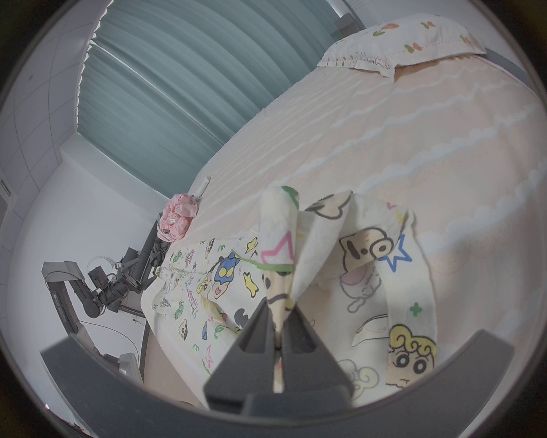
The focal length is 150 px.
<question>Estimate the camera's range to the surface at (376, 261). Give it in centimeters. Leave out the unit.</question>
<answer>9.4</answer>
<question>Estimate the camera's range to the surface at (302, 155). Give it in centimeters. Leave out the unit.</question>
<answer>23.9</answer>
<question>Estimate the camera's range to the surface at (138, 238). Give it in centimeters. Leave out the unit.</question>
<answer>192.8</answer>
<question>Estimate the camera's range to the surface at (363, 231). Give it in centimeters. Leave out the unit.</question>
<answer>8.7</answer>
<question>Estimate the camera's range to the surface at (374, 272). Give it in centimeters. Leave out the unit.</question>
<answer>9.4</answer>
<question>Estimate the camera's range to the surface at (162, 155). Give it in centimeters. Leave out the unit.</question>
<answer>163.1</answer>
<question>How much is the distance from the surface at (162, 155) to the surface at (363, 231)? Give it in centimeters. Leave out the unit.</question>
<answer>238.3</answer>
